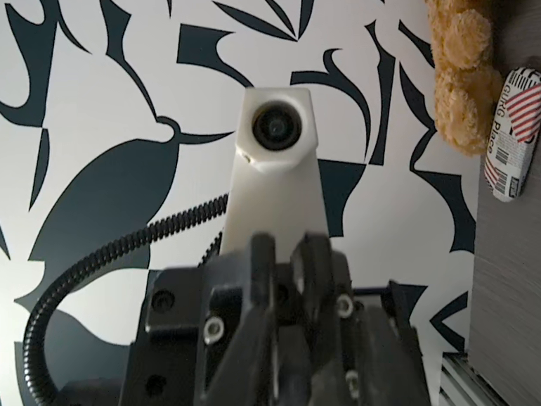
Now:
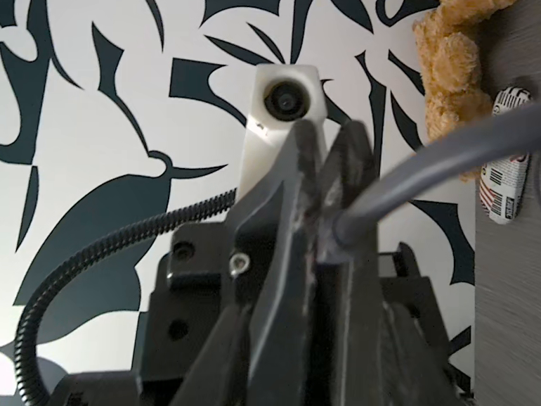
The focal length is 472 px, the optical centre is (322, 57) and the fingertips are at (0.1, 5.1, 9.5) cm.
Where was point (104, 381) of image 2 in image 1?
[102, 390]
